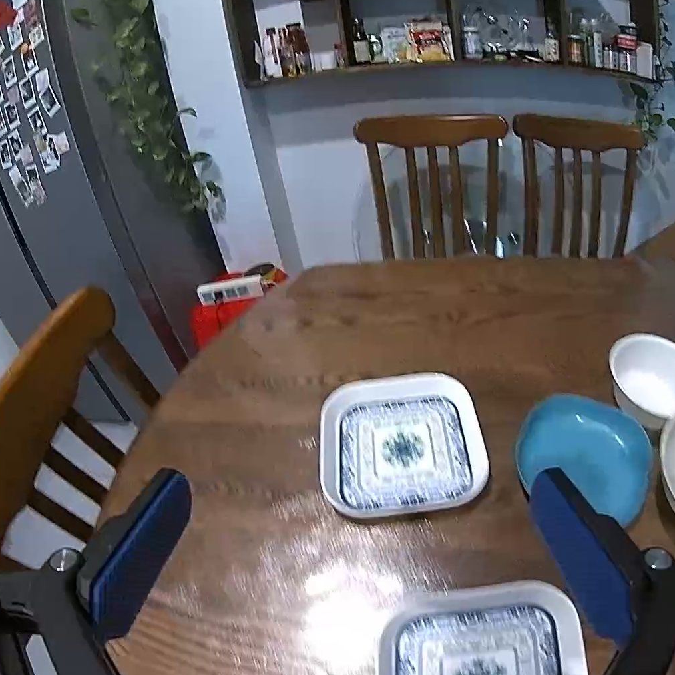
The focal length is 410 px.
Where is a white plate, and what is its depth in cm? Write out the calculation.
Location: (402, 445)
Edges: (319, 455), (481, 435)
Size in the image = √((481 - 319)² + (455 - 435)²) = 163 px
Actual size ≈ 15.3 cm
Depth = focal length · actual size / size in the image = 410 · 15.3 / 163 = 38.5 cm
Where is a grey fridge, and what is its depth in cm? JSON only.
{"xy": [54, 210], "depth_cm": 84.6}
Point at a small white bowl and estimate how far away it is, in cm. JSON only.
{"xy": [657, 379], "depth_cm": 38.0}
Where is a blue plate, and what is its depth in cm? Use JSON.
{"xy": [602, 448], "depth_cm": 34.0}
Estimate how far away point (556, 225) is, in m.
1.156
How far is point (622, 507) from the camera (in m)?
0.288
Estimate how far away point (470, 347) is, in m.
0.479
